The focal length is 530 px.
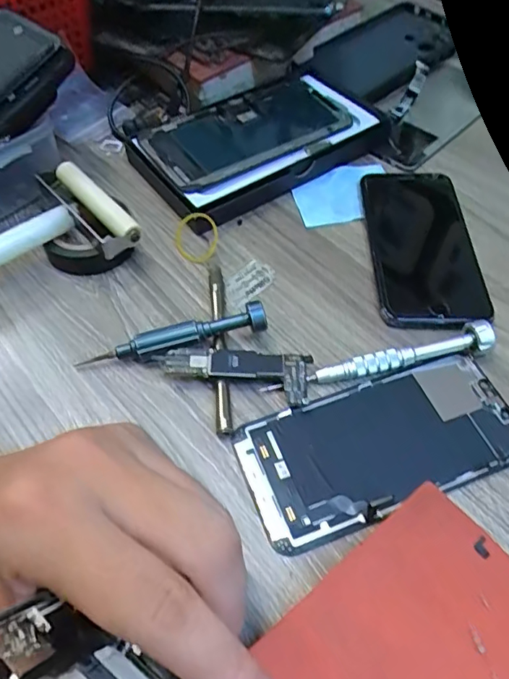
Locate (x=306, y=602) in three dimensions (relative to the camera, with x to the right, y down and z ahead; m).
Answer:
(0.019, 0.095, 0.191)

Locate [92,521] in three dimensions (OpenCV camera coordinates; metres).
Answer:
(-0.049, 0.055, 0.159)

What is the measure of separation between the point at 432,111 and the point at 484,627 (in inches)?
17.65

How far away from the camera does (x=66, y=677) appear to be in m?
0.146

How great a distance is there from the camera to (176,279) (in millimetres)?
328

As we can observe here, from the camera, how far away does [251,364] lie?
0.917ft

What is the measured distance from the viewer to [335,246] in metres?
0.343

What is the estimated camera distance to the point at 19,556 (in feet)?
0.490

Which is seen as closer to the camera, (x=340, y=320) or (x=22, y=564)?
(x=22, y=564)

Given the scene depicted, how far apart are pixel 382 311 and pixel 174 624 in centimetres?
21.0

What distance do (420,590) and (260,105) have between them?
0.337m

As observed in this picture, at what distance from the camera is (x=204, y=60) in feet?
1.301

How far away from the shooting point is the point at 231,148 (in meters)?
0.395

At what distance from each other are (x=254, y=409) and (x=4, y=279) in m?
0.183

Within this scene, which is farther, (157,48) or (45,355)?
(157,48)

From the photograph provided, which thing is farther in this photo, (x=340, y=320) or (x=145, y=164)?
(x=145, y=164)

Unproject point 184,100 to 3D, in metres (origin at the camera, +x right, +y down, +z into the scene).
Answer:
(-0.053, -0.181, 0.403)

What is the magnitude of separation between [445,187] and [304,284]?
0.128 meters

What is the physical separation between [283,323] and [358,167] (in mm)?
153

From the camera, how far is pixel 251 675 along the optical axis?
157 mm

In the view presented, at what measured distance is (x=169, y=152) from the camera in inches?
14.73

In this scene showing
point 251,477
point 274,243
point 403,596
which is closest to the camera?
point 403,596

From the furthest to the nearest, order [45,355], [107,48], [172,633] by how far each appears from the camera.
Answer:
[107,48] → [45,355] → [172,633]
